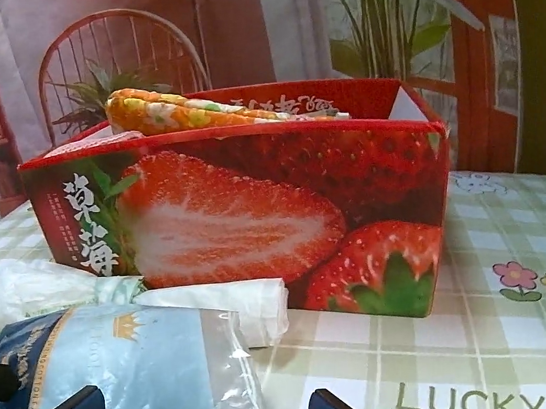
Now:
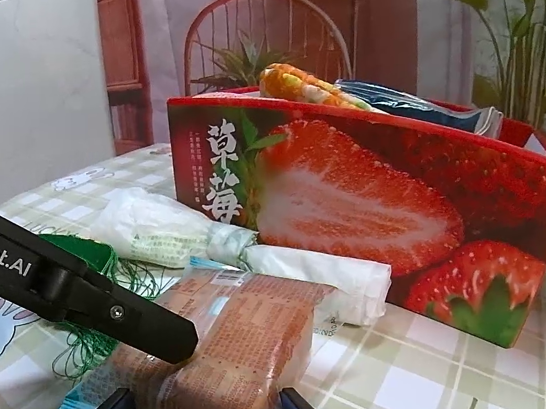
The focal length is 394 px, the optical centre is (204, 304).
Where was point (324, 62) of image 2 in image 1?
[176, 70]
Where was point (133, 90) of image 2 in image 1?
[0, 146]
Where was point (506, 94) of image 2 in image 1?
[367, 51]
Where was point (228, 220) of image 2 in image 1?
[110, 272]
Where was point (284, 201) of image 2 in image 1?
[156, 240]
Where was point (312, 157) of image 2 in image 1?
[169, 190]
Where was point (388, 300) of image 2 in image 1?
[289, 307]
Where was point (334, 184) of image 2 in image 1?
[198, 211]
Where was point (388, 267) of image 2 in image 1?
[278, 281]
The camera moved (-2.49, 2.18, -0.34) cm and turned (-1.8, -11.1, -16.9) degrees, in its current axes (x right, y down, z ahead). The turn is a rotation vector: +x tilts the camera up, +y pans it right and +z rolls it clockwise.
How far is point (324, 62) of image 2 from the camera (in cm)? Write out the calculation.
Match in image 1: (176, 70)
Lens distortion: too large to triangulate
Depth by eye: about 58.2 cm
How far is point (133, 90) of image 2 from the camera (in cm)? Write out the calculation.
Match in image 1: (0, 146)
Lens distortion: too large to triangulate
Depth by eye: about 95.4 cm
